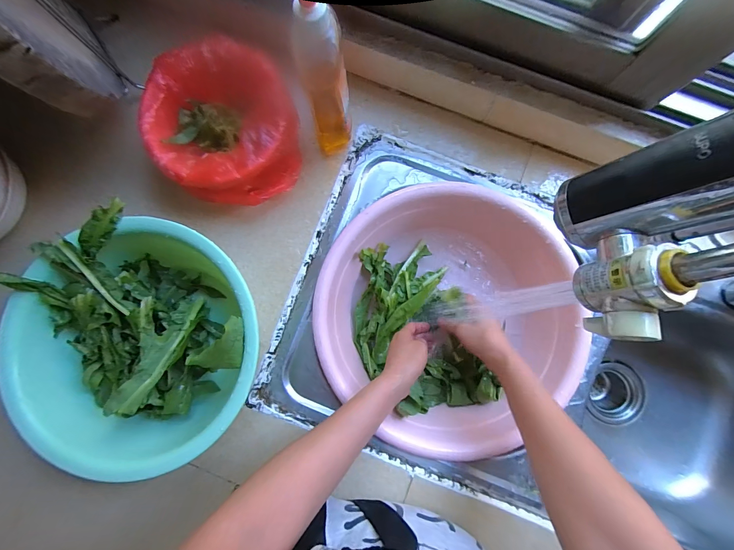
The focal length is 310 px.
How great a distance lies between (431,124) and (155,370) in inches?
18.71

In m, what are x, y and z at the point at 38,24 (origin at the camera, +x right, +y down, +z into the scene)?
(-0.318, -0.242, 0.299)

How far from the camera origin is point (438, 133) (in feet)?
1.468

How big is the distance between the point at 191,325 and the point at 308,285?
15.1 centimetres

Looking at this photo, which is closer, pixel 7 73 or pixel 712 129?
pixel 712 129

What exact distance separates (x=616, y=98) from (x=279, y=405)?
0.565 metres

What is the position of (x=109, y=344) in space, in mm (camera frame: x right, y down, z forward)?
(-303, 82, 364)

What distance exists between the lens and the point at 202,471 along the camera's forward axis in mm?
395

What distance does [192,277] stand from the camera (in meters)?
0.423

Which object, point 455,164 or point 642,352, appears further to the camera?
point 642,352

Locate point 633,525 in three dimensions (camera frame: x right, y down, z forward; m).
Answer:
(0.204, 0.192, 0.237)

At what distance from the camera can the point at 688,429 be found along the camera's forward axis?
1.702 ft

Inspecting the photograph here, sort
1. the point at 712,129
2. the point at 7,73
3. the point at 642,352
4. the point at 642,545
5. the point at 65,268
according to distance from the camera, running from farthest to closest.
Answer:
the point at 642,352, the point at 65,268, the point at 7,73, the point at 642,545, the point at 712,129

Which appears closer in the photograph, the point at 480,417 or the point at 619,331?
the point at 619,331

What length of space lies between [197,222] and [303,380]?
0.858ft

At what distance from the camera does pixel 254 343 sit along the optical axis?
1.075 feet

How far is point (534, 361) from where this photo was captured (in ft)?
1.532

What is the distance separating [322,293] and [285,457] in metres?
0.196

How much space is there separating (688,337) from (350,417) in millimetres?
607

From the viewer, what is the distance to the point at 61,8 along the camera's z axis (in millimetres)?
369

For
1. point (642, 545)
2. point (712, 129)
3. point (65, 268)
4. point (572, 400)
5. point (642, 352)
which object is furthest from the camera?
point (642, 352)

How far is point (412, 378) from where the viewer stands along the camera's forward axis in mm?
395

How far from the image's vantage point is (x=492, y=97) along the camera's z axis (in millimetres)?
407
